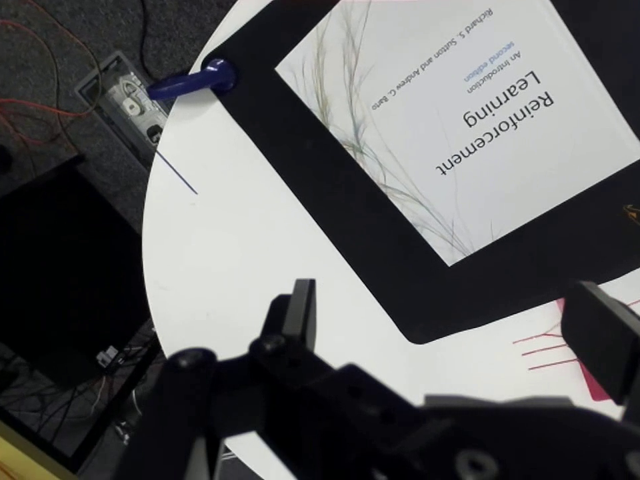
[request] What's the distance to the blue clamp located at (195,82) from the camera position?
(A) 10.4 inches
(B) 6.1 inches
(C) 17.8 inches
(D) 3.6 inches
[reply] (C) 17.8 inches
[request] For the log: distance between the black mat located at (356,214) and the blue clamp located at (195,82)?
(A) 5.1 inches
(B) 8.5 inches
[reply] (B) 8.5 inches
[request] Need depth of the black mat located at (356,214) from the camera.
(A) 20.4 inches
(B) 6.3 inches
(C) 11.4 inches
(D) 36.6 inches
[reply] (A) 20.4 inches
